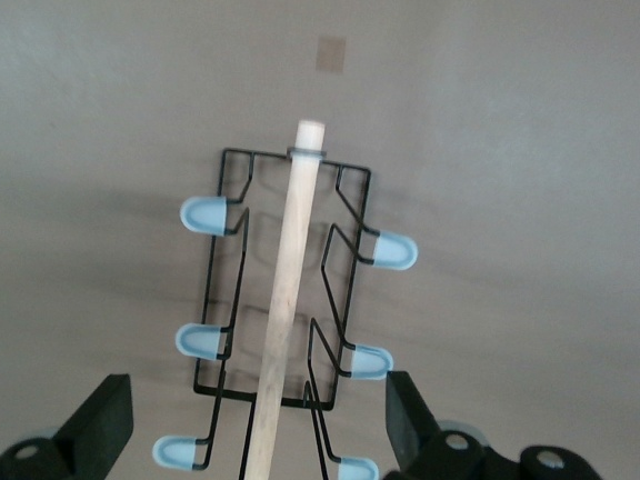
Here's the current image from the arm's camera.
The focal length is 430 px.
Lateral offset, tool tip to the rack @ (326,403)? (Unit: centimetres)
right: 4.6 cm
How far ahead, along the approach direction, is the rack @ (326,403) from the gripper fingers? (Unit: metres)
about 0.234 m
